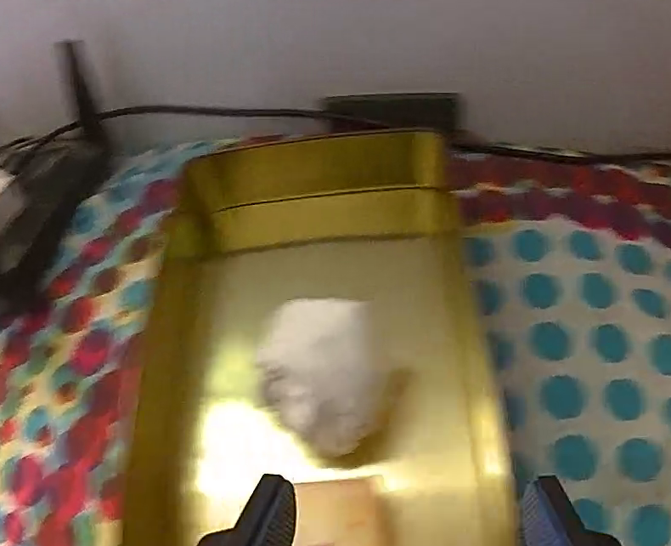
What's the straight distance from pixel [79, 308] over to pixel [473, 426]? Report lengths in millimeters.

Close to 259 millimeters.

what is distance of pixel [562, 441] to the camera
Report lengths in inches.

I'd estimate 8.8 inches.

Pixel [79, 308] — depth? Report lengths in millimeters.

That's 320 millimeters.

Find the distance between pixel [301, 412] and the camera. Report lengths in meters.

Its depth is about 0.213 meters.

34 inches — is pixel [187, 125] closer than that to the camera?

Yep

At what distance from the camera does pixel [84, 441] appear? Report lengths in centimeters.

I'd estimate 26.1 centimeters.

